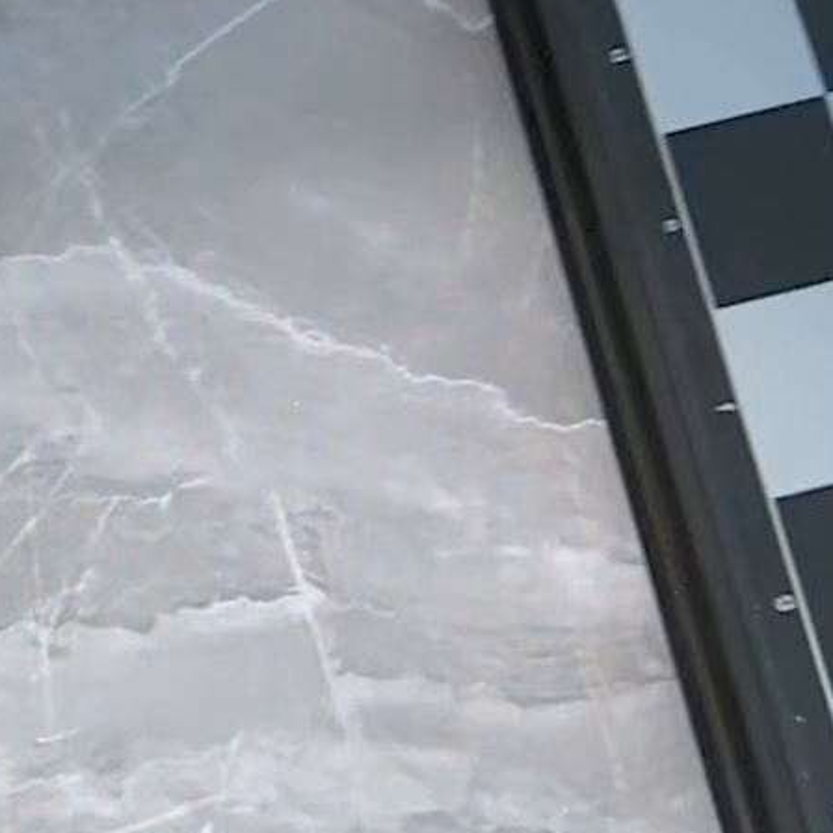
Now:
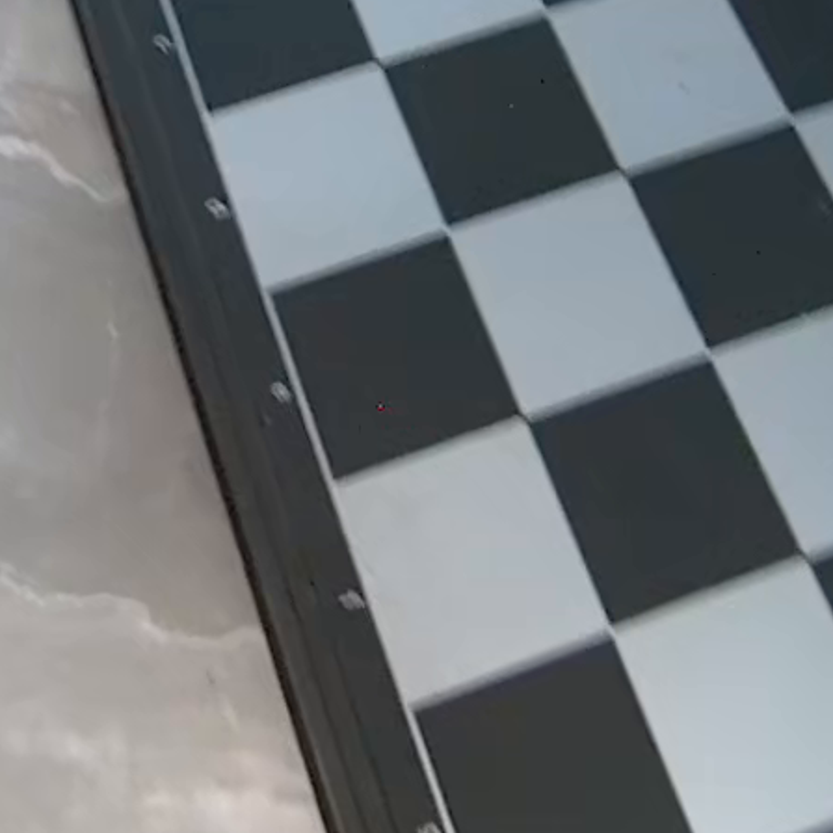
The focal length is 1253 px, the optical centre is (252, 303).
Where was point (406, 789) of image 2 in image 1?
[766, 563]
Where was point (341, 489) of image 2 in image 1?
[721, 315]
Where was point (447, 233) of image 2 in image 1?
[825, 97]
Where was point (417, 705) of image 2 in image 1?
[778, 499]
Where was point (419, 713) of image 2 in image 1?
[780, 505]
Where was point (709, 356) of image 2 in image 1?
out of view
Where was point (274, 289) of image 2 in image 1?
[668, 134]
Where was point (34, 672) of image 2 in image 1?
[409, 437]
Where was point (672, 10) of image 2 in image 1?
out of view
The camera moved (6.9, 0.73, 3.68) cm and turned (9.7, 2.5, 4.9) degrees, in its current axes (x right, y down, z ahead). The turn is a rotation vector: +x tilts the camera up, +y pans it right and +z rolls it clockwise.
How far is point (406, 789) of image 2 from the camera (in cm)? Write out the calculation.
In image 1: (766, 563)
Lens distortion: small, but non-square pixels can throw off triangulation
Depth by eye ≈ 19.6 cm
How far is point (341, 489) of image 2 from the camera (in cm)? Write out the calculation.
In image 1: (721, 315)
Lens distortion: small, but non-square pixels can throw off triangulation
Depth by eye ≈ 21.3 cm
